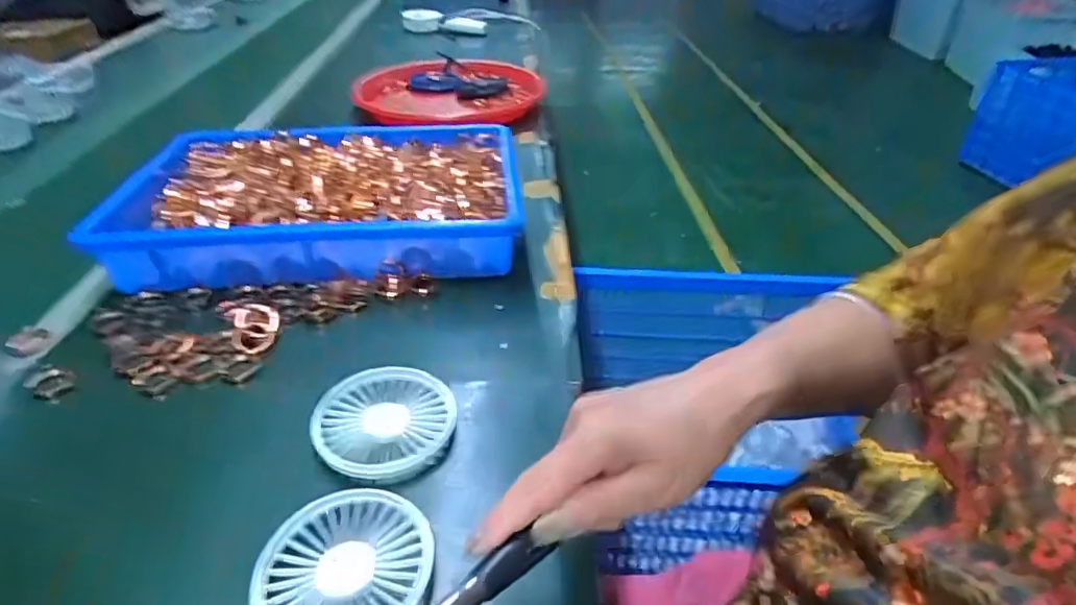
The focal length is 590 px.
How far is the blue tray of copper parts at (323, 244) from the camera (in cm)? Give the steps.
Edges: (68, 233), (523, 213)
True span ~ 45.2 cm
Apparent span = sqrt((523 - 68)**2 + (233 - 213)**2) = 455 px
Depth = focal length * true span / apparent span = 590 * 45.2 / 455 = 58.6 cm
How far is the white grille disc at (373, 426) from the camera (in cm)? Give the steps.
Edges: (308, 425), (456, 425)
True span ~ 9.8 cm
Apparent span = 456 - 308 = 148 px
Depth = focal length * true span / apparent span = 590 * 9.8 / 148 = 39.1 cm
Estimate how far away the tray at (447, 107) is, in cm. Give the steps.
Edges: (351, 94), (546, 90)
True span ~ 29.4 cm
Apparent span = sqrt((546 - 351)**2 + (94 - 90)**2) = 195 px
Depth = focal length * true span / apparent span = 590 * 29.4 / 195 = 89.0 cm
